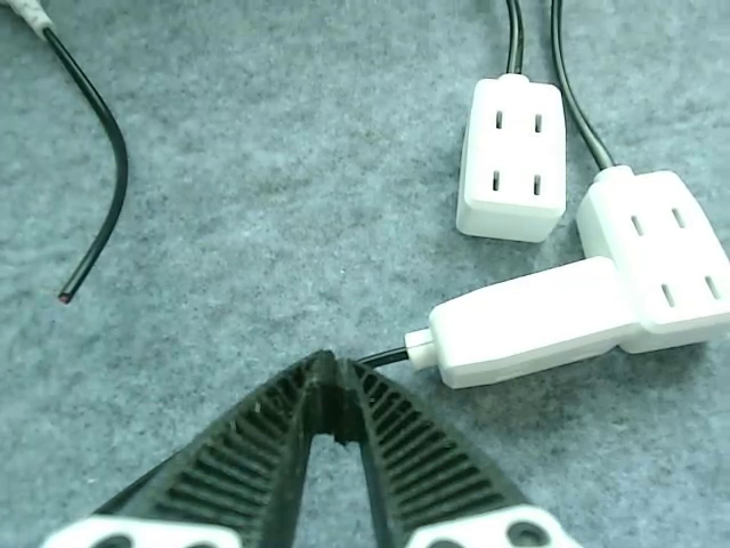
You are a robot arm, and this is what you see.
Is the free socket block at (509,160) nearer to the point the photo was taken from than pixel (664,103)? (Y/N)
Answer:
Y
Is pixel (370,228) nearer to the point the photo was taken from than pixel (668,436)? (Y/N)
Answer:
N
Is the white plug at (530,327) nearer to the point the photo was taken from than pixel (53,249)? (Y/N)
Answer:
Y
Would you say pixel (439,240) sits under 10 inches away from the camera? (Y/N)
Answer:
Y
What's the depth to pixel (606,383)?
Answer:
About 5.8 inches
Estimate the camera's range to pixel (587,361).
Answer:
About 5.9 inches
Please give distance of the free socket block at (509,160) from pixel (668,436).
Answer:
About 3.5 inches
